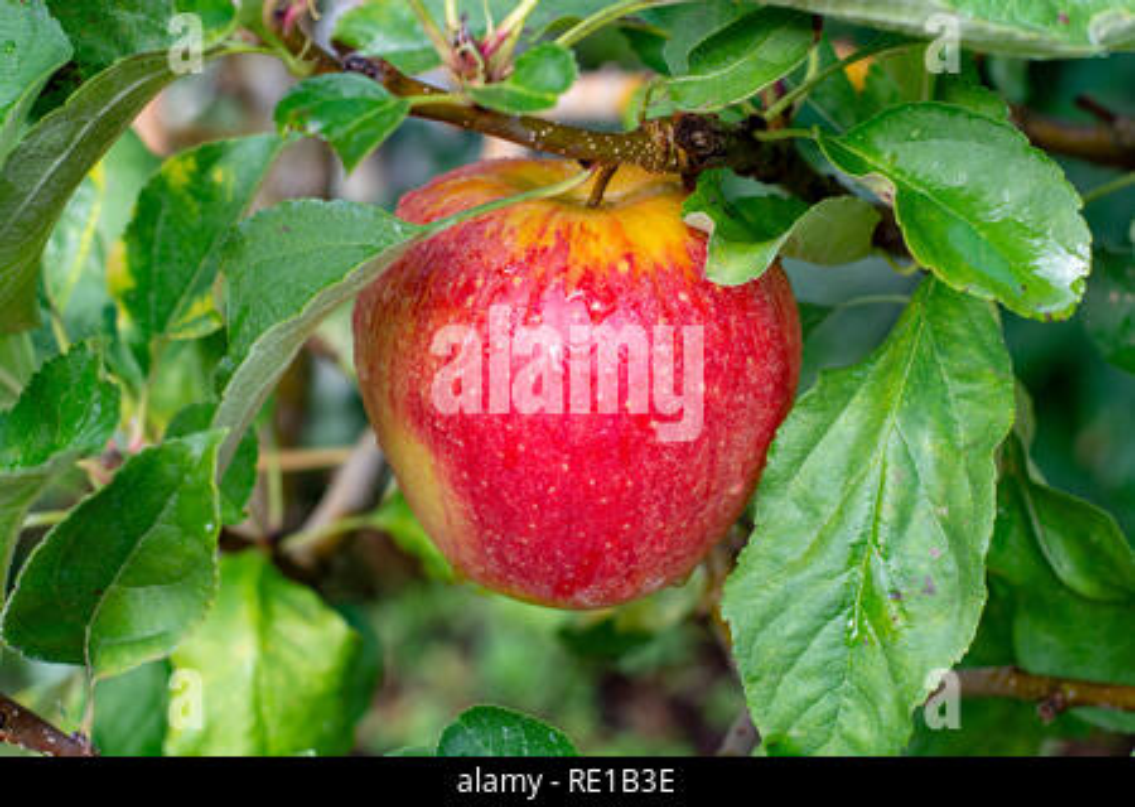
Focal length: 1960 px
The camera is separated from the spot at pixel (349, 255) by 323mm.
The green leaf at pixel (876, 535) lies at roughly 335mm from the camera.
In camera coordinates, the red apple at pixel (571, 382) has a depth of 330mm.
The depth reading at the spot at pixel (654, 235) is 342mm.
